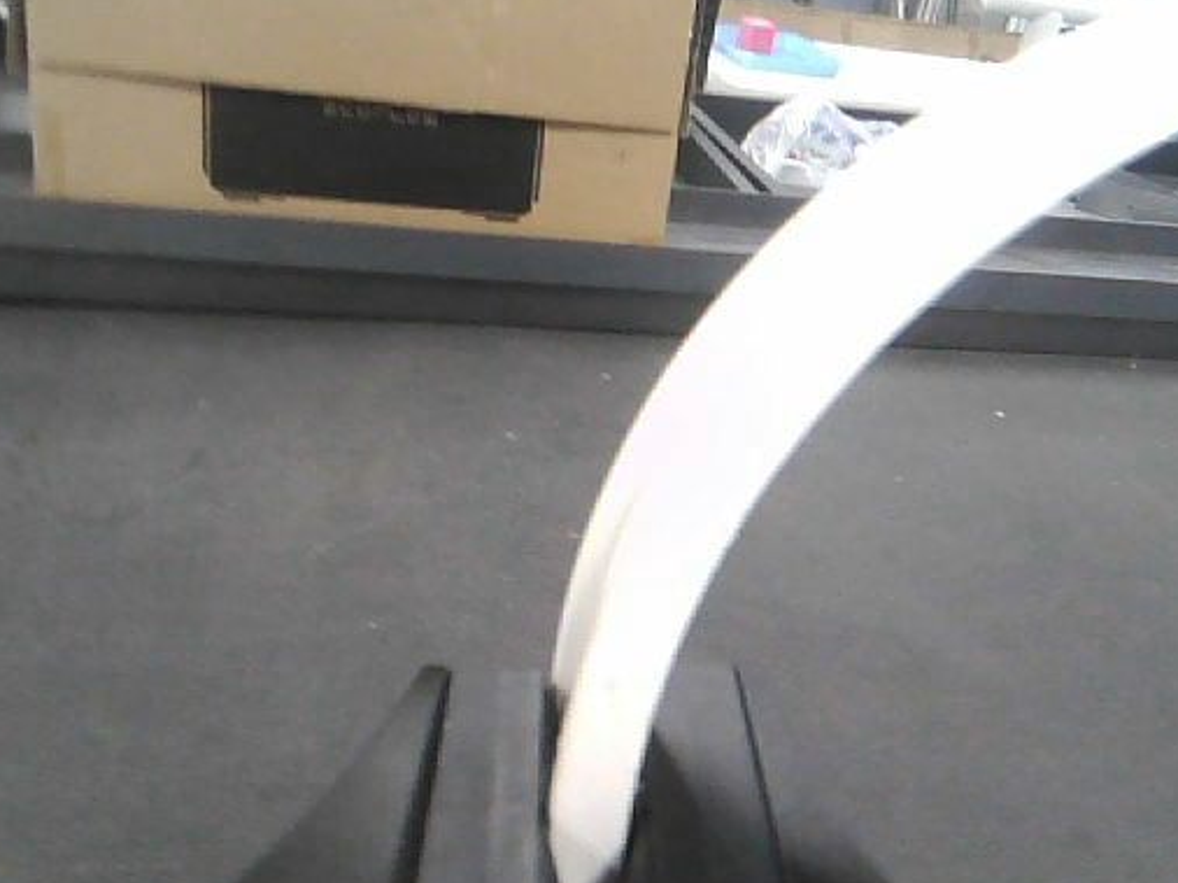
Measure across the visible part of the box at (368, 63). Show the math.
True size ≈ 46.9 cm
Opposite edges: (28, 36), (682, 88)
Apparent size = √((682 - 28)² + (88 - 36)²) = 656 px
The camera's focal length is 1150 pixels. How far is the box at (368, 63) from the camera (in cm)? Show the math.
Depth = focal length × true size / apparent size = 1150 × 46.9 / 656 = 82.2 cm
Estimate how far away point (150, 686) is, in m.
0.52
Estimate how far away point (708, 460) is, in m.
0.09
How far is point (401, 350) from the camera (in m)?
0.86
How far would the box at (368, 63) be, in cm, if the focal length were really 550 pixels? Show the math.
Depth = focal length × true size / apparent size = 550 × 46.9 / 656 = 39.3 cm
